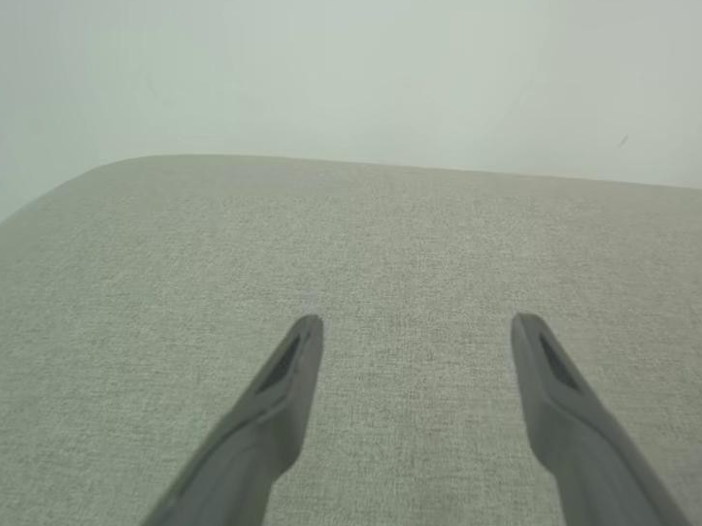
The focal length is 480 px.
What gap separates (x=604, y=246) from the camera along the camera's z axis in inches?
11.91

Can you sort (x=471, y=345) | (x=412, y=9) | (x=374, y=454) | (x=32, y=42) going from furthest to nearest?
(x=32, y=42), (x=412, y=9), (x=471, y=345), (x=374, y=454)

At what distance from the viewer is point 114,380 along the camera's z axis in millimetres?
227

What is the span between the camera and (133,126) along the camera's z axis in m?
0.67

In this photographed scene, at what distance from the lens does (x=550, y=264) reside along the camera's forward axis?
0.930 feet

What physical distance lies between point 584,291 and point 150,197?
32.9cm

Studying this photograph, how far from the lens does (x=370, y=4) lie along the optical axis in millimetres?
559

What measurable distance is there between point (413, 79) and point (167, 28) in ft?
0.95

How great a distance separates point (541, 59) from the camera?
0.55m

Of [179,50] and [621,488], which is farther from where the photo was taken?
[179,50]

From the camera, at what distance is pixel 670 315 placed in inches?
9.37

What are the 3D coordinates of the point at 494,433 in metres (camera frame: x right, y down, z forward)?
(0.060, 0.071, 0.187)

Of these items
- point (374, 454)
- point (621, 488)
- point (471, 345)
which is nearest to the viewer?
point (621, 488)

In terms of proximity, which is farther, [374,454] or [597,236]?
[597,236]

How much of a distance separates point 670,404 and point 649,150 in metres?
0.50

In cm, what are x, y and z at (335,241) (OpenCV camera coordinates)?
(-0.9, -1.3, 31.5)

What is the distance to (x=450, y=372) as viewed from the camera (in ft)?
0.70

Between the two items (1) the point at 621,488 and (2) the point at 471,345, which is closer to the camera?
(1) the point at 621,488

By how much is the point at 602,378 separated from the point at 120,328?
24.2 centimetres

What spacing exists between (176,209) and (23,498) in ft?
0.76

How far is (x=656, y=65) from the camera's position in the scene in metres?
0.54

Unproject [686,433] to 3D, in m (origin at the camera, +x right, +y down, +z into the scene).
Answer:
(0.145, 0.073, 0.180)

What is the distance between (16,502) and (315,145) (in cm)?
52.8
